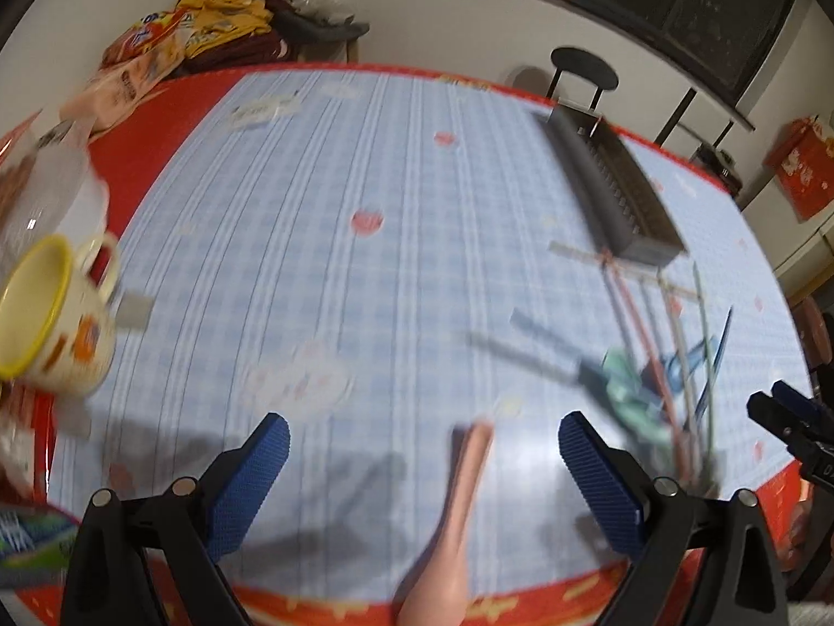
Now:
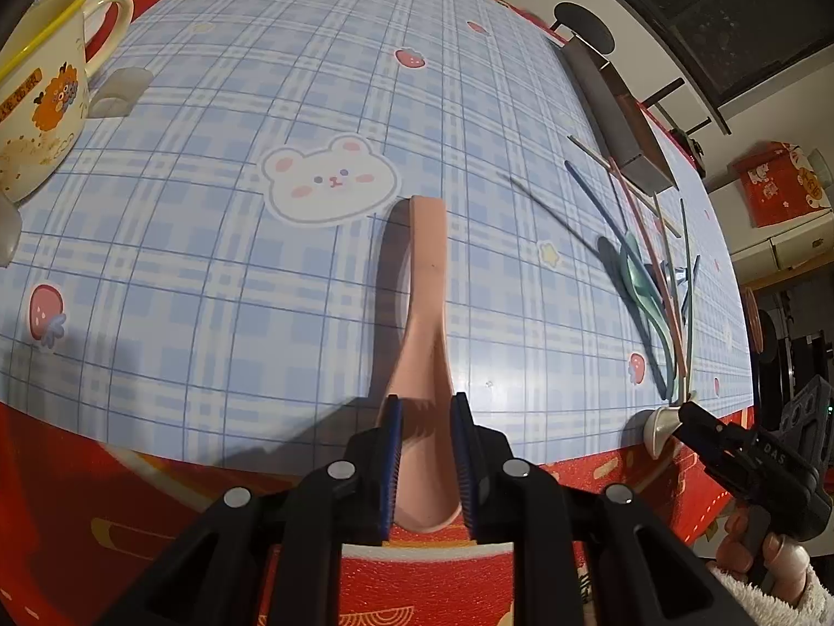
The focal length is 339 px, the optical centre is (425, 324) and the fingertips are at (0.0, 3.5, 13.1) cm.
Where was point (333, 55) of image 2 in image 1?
[293, 242]
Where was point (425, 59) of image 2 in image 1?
[383, 215]
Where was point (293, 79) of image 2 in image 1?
[261, 283]
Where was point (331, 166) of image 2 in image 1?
[296, 374]
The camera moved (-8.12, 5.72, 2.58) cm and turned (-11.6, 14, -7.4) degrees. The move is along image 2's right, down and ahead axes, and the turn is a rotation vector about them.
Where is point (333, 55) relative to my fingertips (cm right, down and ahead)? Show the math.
In image 1: (293, 242)
Lens distortion: too large to triangulate
Depth ~ 16.6 cm
Right of the camera ~ -6.1 cm
Down from the camera ~ -17.9 cm
Offset = (right, down, depth) - fingertips = (-6.1, -17.9, 16.6) - (0.0, 3.5, 13.1) = (-6.1, -21.4, 3.5) cm
Between the fingers? no
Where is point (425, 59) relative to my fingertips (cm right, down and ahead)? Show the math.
In image 1: (383, 215)
Lens distortion: large, but it mostly cancels out here
Without the rotation = (383, 215) rotated by (11.6, -14, 7.4) degrees = (308, 111)
Disparity in x = 308 - 425 = -117 px
Pixels from centre = 308 - 425 = -117 px
Depth = (focal length * move right - pixels from centre * move ahead) / disparity = (339 * (-8.12) - (-117) * 2.58) / (-117) = (-2752.68 - (-301.86)) / (-117) = -2450.82 / (-117) = 20.9 cm
Right of the camera ~ 0.1 cm
Down from the camera ~ -21.1 cm
Offset = (right, down, depth) - fingertips = (0.1, -21.1, 20.9) - (0.0, 3.5, 13.1) = (0.1, -24.6, 7.8) cm
Between the fingers? no
